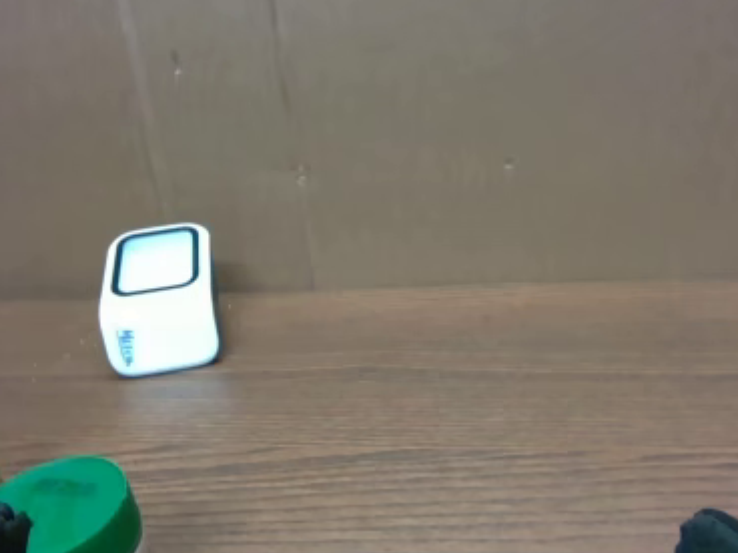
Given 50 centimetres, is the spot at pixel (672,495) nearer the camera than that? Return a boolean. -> True
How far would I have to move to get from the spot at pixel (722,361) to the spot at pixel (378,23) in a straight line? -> 37.4 centimetres
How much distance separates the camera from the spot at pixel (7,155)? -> 66.0 centimetres
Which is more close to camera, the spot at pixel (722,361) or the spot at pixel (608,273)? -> The spot at pixel (722,361)
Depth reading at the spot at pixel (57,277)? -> 70.9 centimetres
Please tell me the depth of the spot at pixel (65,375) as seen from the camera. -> 53.9 centimetres
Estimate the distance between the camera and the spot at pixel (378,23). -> 54.6 centimetres
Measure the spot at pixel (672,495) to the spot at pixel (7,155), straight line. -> 66.3 centimetres
